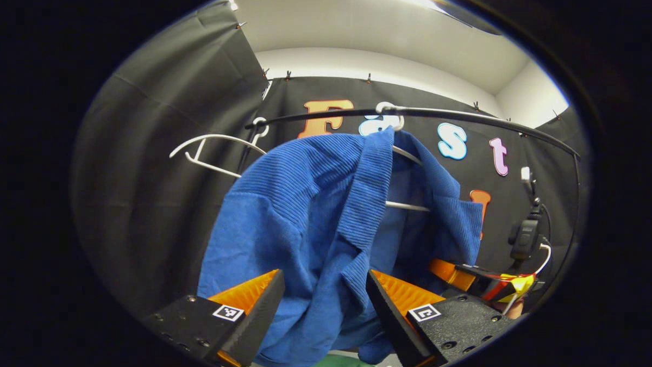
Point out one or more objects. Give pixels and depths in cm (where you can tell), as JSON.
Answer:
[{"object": "white plastic hanger", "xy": [400, 151]}, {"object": "blue ribbed knit garment", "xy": [307, 218], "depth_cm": 19.8}, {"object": "dark metal rail", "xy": [471, 118]}]

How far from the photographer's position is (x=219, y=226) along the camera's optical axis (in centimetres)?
16.4

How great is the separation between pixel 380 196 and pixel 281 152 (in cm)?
12.9

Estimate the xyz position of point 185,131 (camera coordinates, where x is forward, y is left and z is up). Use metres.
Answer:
(0.454, 0.518, 0.223)

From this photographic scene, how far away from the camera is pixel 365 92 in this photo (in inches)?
34.16

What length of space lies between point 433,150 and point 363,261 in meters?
0.793

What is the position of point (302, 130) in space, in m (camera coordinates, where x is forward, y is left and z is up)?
(0.842, 0.120, 0.304)

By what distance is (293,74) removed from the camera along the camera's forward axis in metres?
1.019

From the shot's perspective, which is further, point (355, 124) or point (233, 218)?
point (355, 124)

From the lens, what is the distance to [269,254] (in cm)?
17.6

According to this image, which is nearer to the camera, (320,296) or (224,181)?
(320,296)

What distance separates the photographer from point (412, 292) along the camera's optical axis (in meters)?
0.089

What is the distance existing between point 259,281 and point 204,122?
28.60 inches

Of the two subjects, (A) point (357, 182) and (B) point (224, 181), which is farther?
(B) point (224, 181)

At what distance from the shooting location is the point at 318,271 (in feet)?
0.664

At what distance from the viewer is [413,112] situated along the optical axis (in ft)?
0.795

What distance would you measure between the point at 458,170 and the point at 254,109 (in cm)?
120.7

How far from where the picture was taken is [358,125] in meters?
0.810
